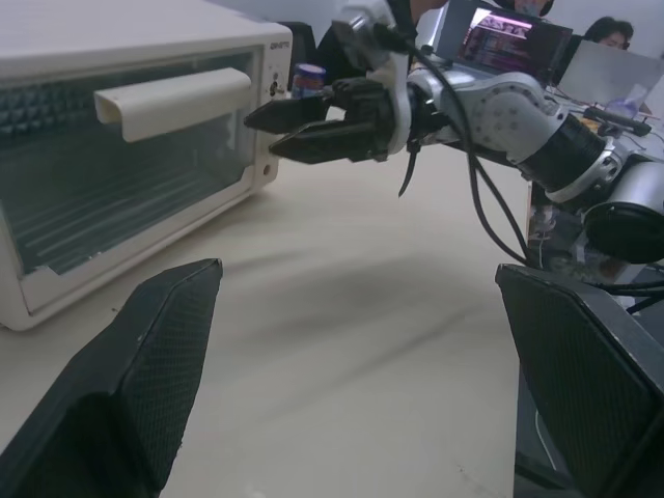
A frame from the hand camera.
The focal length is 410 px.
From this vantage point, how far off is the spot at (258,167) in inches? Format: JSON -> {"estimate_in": 16.5}
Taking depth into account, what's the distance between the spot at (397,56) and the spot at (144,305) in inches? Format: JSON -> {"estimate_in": 10.7}
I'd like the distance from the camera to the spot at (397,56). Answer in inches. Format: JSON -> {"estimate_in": 11.2}
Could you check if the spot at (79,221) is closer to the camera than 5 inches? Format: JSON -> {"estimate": false}
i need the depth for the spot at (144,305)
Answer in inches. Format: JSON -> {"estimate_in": 2.8}
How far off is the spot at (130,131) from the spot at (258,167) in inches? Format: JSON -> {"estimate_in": 7.3}
